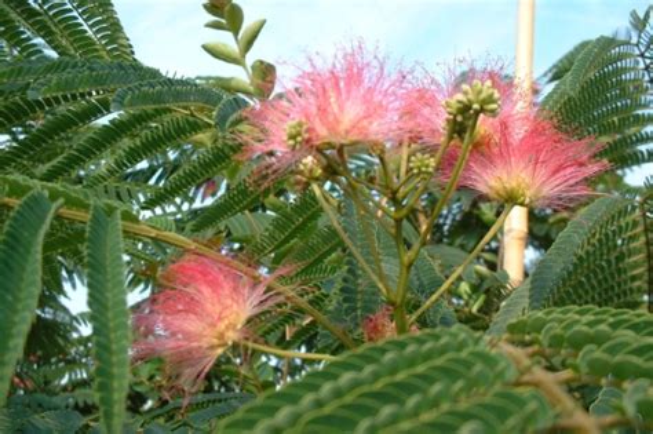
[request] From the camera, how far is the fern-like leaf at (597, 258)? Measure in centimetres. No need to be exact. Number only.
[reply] 67
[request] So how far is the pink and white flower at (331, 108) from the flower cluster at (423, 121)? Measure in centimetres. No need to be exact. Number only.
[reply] 4
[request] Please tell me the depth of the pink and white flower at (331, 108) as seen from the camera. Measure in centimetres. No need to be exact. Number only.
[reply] 58
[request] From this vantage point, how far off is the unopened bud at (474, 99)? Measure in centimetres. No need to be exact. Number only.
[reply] 58
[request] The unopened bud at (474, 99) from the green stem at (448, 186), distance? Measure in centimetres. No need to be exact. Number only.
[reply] 3
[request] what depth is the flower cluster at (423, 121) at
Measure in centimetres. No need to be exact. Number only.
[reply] 60
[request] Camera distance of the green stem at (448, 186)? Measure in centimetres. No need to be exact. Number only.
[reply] 57
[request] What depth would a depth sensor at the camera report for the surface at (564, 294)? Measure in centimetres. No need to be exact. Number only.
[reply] 66
